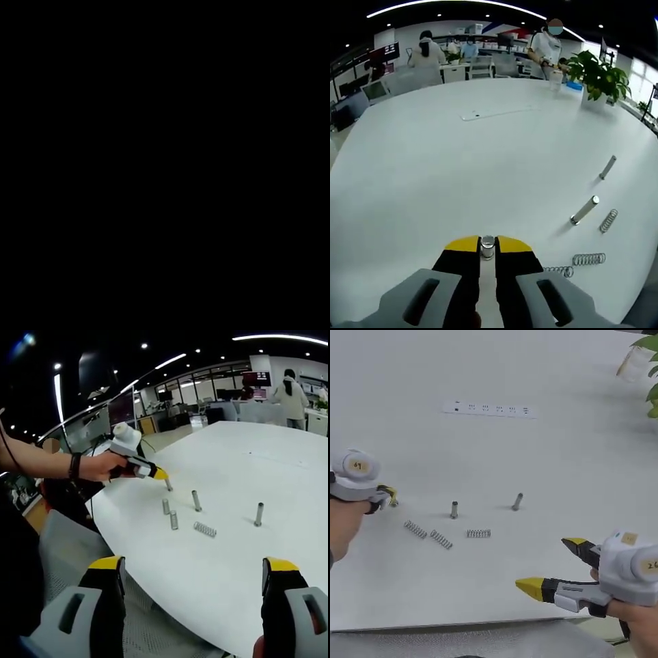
The actual distance between the pins at 197,501 and the spring at 205,528 is close to 6.7 centimetres.
Of the spot at 111,523 and the pins at 197,501, the more distant from the viewpoint is the spot at 111,523.
The range from the camera to the spring at 205,528 is 28.8 centimetres.
Of the spot at 231,547 and the spot at 213,377, the shallower in depth is the spot at 231,547.
For the spot at 169,585 versus the spot at 181,526, closer to the camera is the spot at 169,585.
Along the camera's viewing axis, the spot at 308,478 is 27.6 centimetres out.
As the crow flies, the spot at 111,523 to the spot at 231,547 is 34.3 centimetres.
The spot at 169,585 and the spot at 181,526 sit about 13.9 centimetres from each other.
